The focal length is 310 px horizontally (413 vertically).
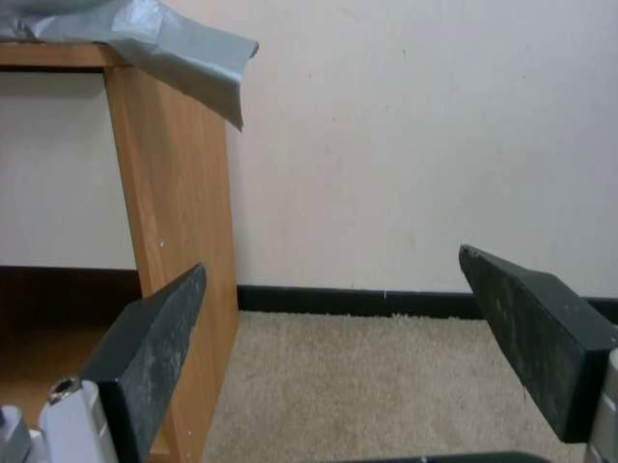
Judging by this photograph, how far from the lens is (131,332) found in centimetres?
8.8

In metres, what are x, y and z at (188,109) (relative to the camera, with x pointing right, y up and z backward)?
(-0.171, 0.130, -0.443)

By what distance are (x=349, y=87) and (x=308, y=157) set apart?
136mm

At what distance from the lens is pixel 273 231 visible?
0.73 meters

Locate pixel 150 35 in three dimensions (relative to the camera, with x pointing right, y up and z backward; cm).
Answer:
(-14.0, 13.0, -27.5)

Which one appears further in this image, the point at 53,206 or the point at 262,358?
the point at 262,358

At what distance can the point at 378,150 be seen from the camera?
2.186 ft

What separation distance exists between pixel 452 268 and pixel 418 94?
12.93 inches

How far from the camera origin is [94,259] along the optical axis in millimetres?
354

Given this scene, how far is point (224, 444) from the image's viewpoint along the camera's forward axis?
52.1 centimetres

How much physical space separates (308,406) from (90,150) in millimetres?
450

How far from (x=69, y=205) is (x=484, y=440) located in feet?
2.13

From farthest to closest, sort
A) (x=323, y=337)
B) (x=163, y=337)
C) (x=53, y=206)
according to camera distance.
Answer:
(x=323, y=337)
(x=53, y=206)
(x=163, y=337)

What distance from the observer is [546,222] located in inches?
28.29

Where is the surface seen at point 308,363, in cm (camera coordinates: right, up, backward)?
(-0.3, -20.3, -64.8)

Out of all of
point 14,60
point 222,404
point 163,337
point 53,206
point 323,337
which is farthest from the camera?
point 323,337

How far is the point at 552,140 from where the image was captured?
2.157ft

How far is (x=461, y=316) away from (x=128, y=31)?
2.605ft

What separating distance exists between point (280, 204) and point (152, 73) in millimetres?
429

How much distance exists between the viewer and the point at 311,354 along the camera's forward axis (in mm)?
667

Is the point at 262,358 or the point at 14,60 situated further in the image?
the point at 262,358

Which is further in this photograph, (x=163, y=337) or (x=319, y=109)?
(x=319, y=109)

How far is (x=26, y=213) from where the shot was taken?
334 millimetres
